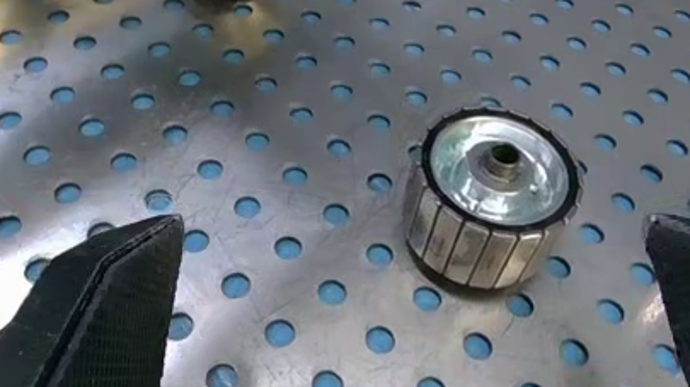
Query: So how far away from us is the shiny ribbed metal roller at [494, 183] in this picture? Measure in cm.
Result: 14.4 centimetres
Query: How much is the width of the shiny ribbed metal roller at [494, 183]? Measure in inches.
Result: 1.3 inches
